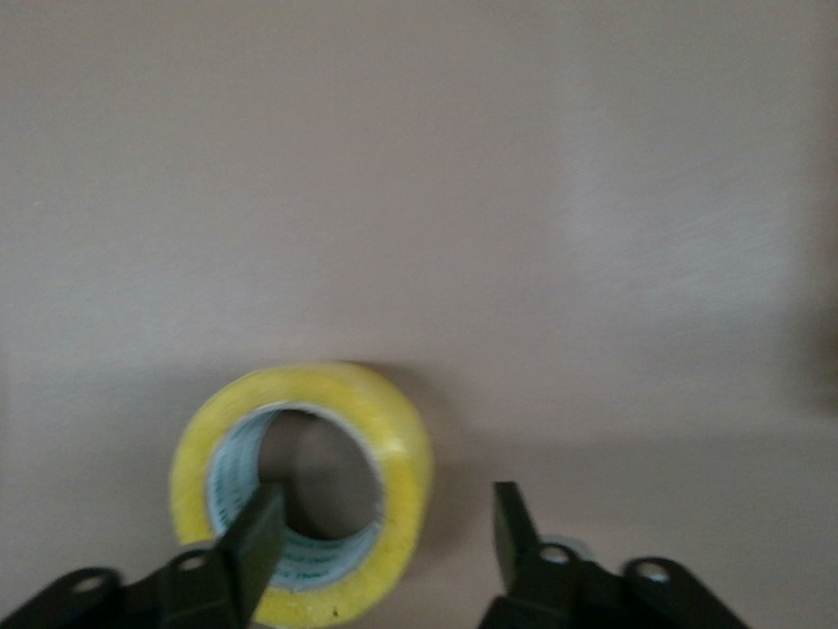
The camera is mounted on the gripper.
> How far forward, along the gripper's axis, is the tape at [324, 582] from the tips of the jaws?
approximately 2.3 cm
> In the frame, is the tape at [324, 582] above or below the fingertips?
below
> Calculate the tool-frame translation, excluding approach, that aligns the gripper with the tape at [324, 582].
2.6 cm to the left, 4.5 cm down
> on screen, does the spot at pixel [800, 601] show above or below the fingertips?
below
